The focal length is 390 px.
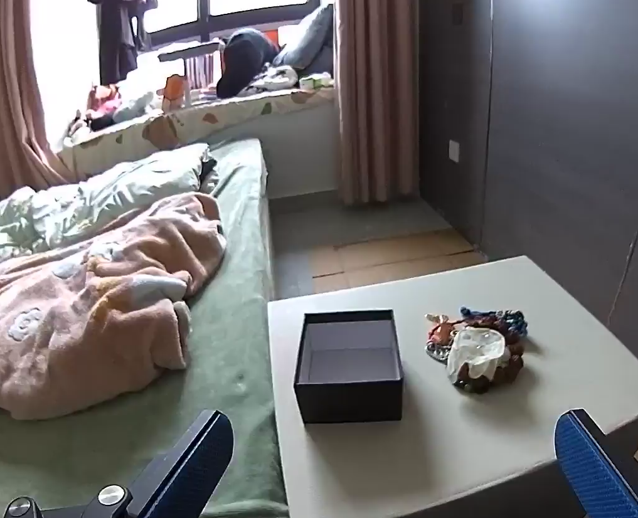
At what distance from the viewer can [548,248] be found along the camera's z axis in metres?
1.018

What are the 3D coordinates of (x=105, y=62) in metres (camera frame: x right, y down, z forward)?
(-1.320, -1.178, 1.835)

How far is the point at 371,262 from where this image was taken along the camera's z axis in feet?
5.046

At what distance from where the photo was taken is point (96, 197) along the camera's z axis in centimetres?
99.9

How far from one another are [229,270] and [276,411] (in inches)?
13.73

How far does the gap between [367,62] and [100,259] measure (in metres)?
1.495

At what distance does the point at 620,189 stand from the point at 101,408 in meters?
1.075

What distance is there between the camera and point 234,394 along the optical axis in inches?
16.73

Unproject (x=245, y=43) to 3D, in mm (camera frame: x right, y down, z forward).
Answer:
(-469, -1232, 1952)

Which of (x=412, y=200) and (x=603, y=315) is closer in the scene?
(x=603, y=315)

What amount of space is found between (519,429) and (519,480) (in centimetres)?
6.0

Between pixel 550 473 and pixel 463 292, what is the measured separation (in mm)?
306

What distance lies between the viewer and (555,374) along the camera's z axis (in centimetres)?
36.9

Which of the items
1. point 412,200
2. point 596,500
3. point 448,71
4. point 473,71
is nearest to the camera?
point 596,500

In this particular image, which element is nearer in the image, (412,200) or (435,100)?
(435,100)

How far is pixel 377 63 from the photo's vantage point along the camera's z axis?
1.629 m

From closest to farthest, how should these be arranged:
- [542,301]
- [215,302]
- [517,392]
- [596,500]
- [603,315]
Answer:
1. [596,500]
2. [517,392]
3. [542,301]
4. [215,302]
5. [603,315]

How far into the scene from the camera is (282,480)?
0.324m

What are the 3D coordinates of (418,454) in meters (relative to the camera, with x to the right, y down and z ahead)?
(0.088, 0.183, 0.321)

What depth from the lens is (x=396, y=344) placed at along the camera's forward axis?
0.384 m

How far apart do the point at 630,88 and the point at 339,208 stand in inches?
62.30

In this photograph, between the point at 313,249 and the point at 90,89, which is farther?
the point at 90,89

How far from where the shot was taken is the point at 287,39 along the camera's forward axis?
8.059 feet
